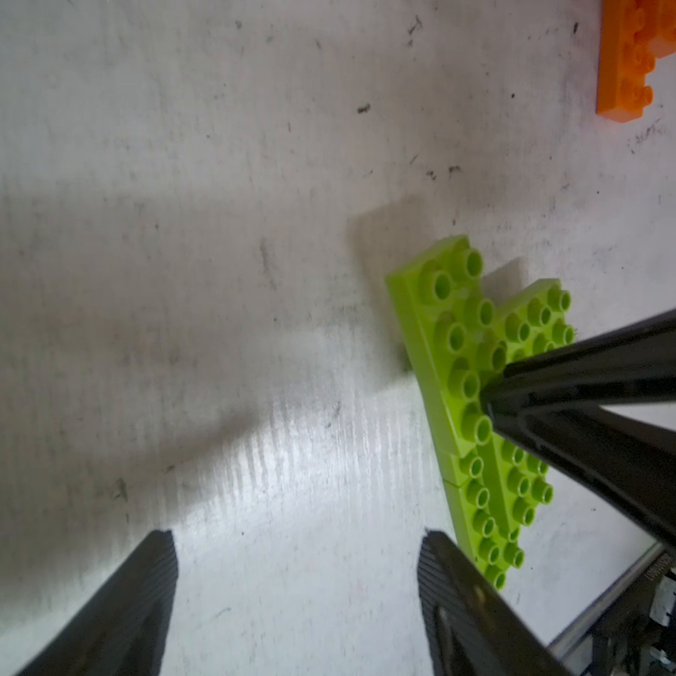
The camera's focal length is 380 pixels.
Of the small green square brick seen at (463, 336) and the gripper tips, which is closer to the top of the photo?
the small green square brick seen at (463, 336)
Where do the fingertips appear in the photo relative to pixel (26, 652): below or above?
above
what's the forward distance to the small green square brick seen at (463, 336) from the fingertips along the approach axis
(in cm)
6.5
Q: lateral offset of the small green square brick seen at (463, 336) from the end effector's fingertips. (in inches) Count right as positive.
+2.5
